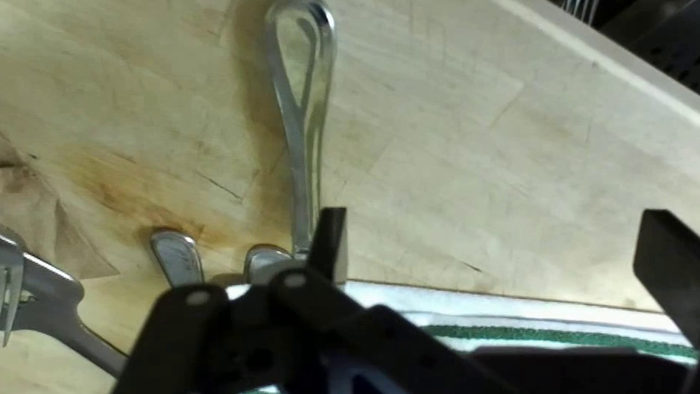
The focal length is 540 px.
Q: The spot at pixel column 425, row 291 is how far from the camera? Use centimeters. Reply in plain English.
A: I'd estimate 27.3cm.
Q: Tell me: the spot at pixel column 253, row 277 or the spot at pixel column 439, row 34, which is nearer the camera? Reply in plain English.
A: The spot at pixel column 439, row 34, by the look of it.
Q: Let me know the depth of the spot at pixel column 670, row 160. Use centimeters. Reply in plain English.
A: It's roughly 20.6cm from the lens.
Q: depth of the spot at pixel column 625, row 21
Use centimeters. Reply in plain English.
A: Roughly 28.9cm.
